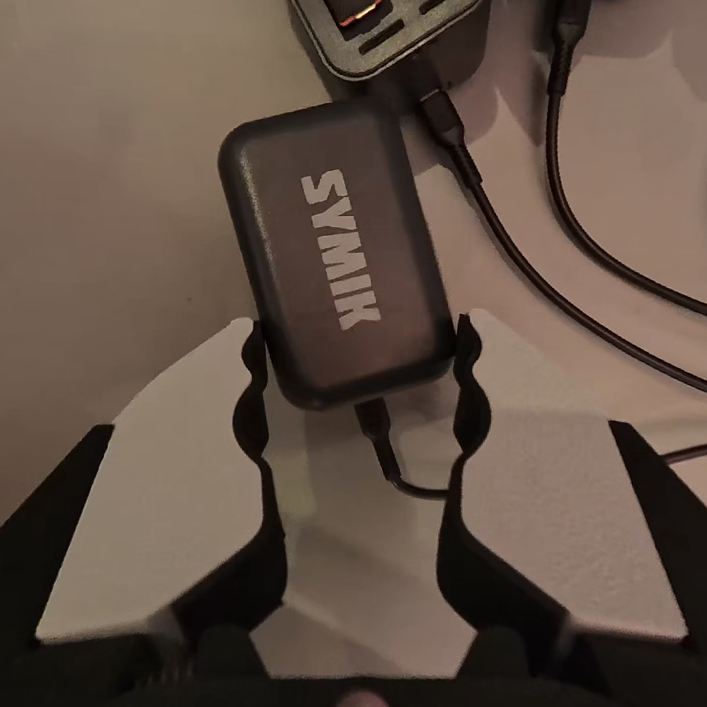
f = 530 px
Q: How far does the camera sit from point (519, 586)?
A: Around 6.5cm
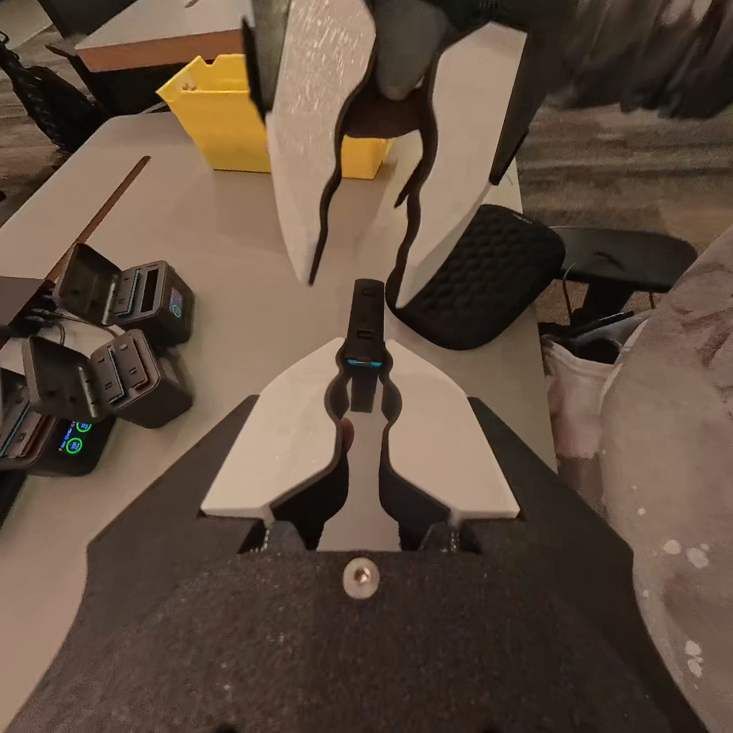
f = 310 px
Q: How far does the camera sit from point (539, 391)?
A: Around 25.9cm
